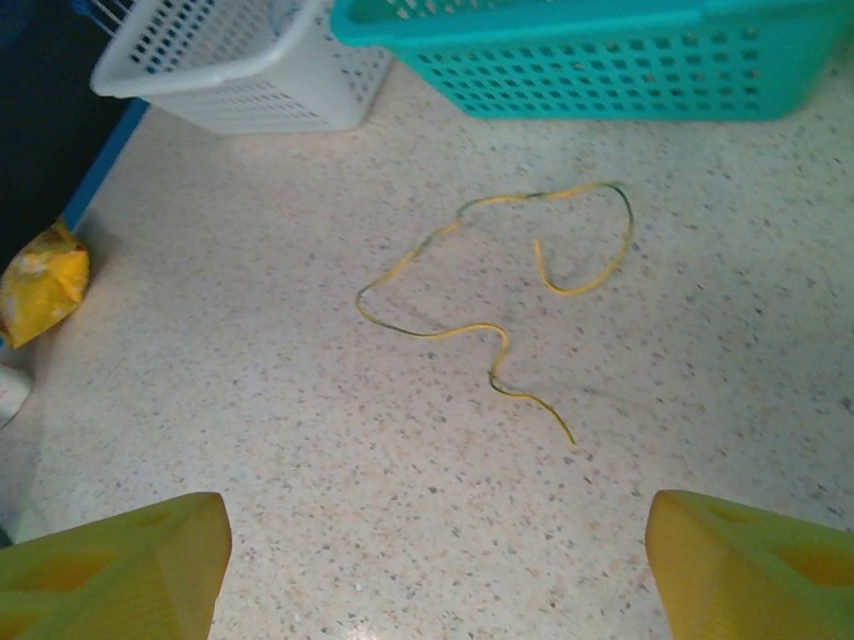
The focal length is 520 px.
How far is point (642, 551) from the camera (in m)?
0.213
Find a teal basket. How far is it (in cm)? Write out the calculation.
Pixel: (505, 59)
Edge pixels: (402, 60), (826, 60)
Size in pixels = 826 - 402 = 424 px
Physical size ~ 19.9 cm
Depth = focal length * physical size / size in pixels = 520 * 19.9 / 424 = 24.4 cm
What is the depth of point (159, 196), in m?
0.526
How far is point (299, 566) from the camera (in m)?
0.286
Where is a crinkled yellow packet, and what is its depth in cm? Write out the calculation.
Pixel: (43, 286)
Edge pixels: (15, 258), (65, 317)
Size in pixels = sqrt((65 - 15)**2 + (317 - 258)**2) = 77 px
Physical size ~ 7.4 cm
Depth = focal length * physical size / size in pixels = 520 * 7.4 / 77 = 50.0 cm
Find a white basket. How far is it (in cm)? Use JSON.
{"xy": [182, 50], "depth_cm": 48.0}
